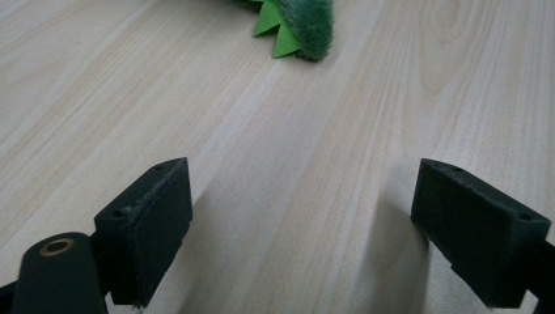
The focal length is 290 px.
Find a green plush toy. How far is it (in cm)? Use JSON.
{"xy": [301, 17], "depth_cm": 12.9}
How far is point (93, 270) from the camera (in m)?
0.050
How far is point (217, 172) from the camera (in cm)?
11.2
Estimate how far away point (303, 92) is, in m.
0.131
